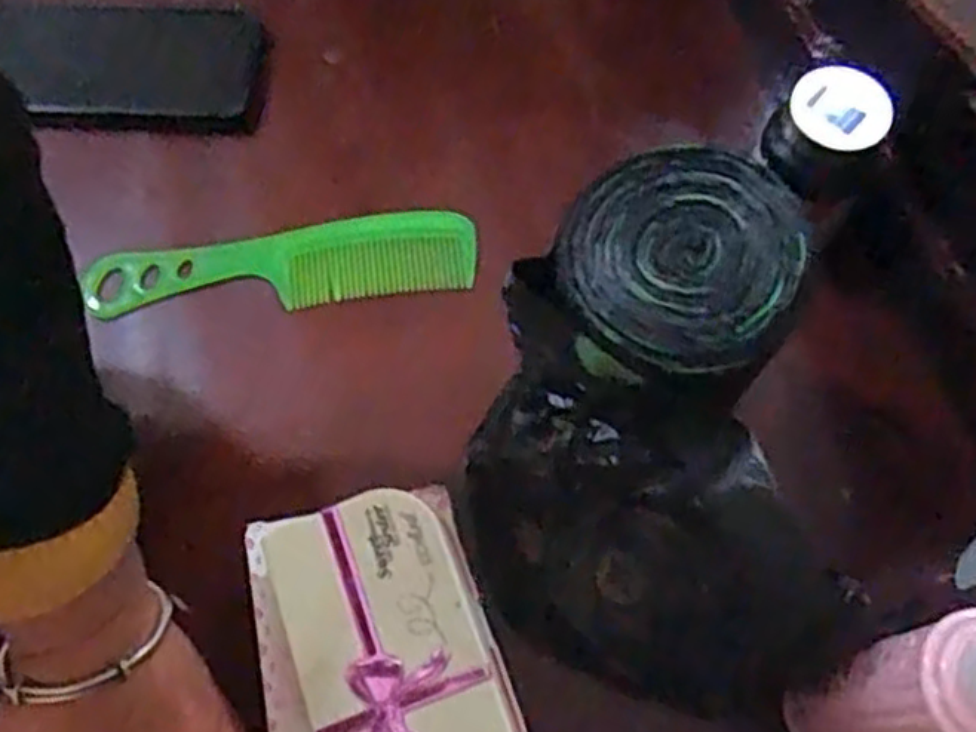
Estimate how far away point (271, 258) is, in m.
0.52
